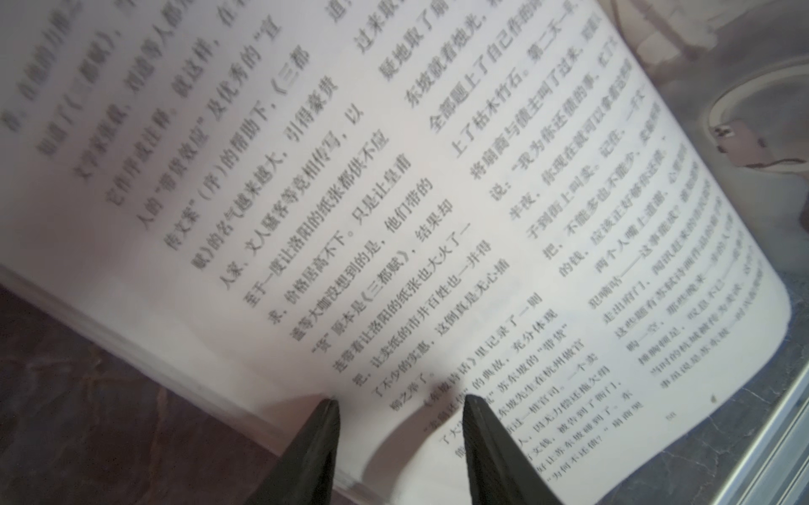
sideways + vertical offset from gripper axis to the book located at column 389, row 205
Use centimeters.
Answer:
Move the gripper 0.4 centimeters left and 6.3 centimeters up.
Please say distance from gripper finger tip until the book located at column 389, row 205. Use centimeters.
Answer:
Around 6.4 centimeters to the book located at column 389, row 205.
